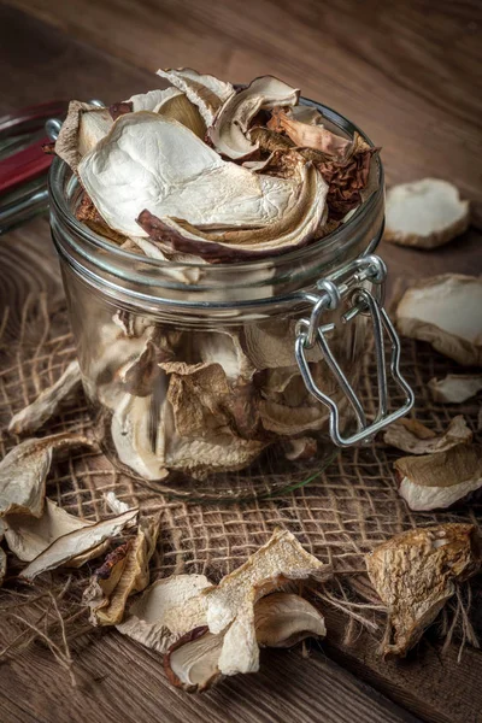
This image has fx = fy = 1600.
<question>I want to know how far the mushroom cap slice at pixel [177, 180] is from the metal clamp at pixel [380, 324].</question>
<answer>~78 millimetres.</answer>
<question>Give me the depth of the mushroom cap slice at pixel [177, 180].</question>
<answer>~489 millimetres.</answer>
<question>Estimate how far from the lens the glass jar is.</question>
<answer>~502 millimetres.</answer>
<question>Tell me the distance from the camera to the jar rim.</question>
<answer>~470 millimetres.</answer>
